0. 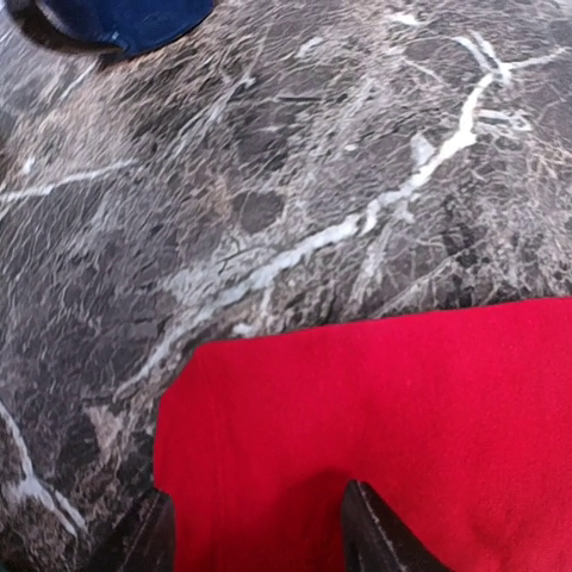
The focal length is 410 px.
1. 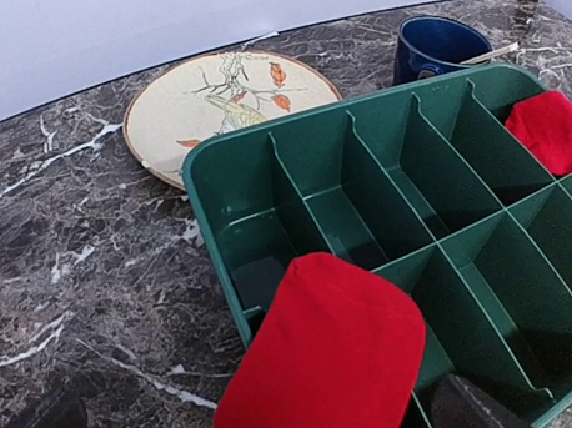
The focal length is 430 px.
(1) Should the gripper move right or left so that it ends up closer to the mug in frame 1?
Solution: Right
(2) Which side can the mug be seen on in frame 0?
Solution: Left
